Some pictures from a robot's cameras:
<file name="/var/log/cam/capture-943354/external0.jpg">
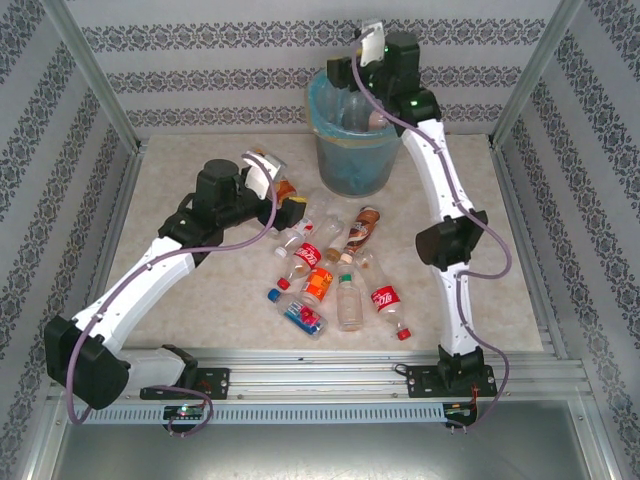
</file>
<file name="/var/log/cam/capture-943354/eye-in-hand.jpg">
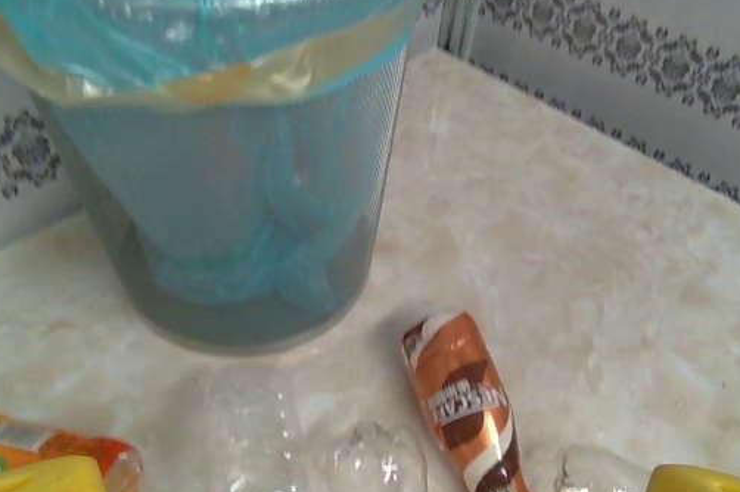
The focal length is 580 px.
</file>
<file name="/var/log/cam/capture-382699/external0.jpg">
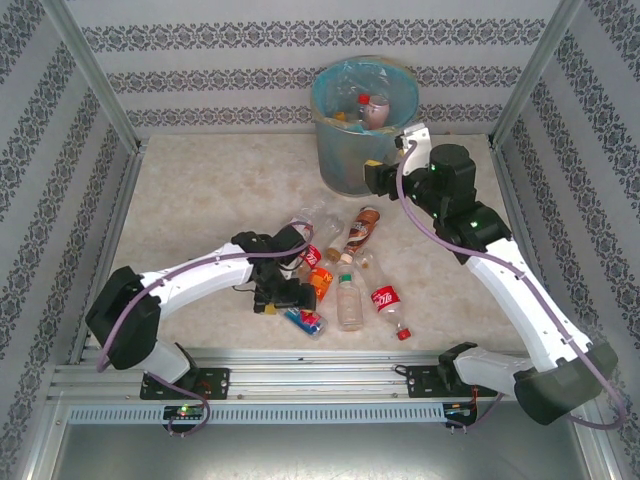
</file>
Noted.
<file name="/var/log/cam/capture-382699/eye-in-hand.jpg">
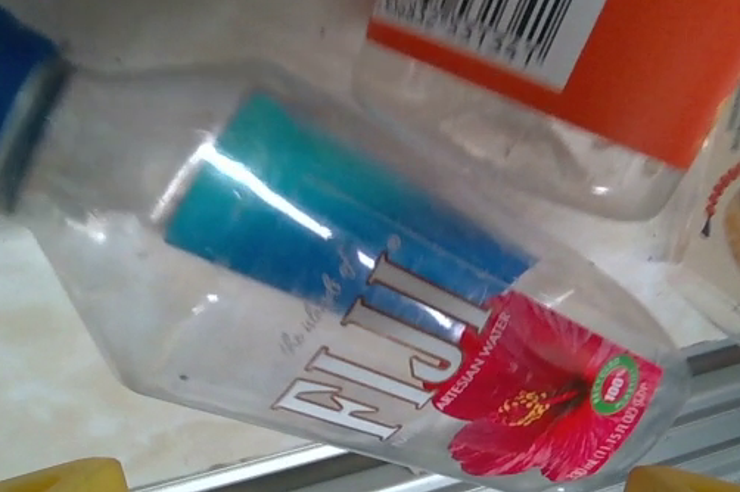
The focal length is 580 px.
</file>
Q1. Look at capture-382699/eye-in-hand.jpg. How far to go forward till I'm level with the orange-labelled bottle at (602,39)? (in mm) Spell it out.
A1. six millimetres

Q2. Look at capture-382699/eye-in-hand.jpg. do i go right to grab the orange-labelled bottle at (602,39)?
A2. yes

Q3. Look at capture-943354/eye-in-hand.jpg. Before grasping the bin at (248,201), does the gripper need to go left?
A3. yes

